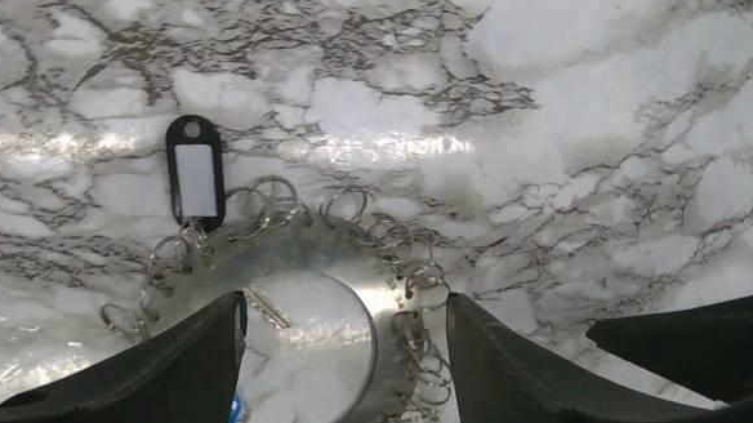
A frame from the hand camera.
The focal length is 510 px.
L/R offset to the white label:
Left 6.3 cm
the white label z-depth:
20.6 cm
